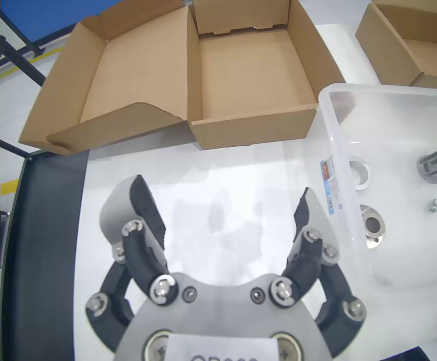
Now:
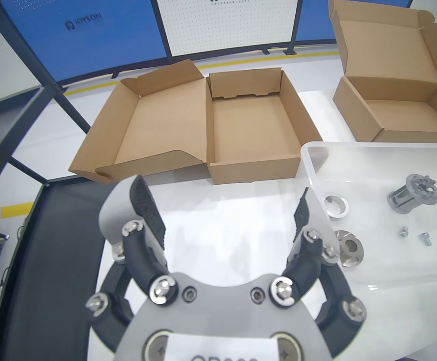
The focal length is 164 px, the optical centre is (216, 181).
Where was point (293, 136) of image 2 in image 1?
[304, 82]
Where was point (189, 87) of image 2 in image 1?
[168, 19]
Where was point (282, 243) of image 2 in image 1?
[286, 221]
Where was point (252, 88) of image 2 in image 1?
[252, 18]
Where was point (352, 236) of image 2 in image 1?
[374, 213]
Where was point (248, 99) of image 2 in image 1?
[247, 35]
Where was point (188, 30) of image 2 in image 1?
out of view
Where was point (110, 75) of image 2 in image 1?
hidden
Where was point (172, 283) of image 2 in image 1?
on the gripper
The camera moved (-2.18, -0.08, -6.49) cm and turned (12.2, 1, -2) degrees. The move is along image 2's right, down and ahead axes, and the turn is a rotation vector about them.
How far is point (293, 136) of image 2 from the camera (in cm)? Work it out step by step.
In image 1: (304, 82)
Lens distortion: small
With the camera's turn undone = (304, 82) rotated by (-12.2, -1, 2) degrees = (295, 128)
Disparity in y = 128 - 136 = -8 px, too small to triangulate
Depth ≈ 38.7 cm
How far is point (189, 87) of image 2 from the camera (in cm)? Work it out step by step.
In image 1: (168, 19)
Lens distortion: too large to triangulate
Depth ≈ 42.8 cm
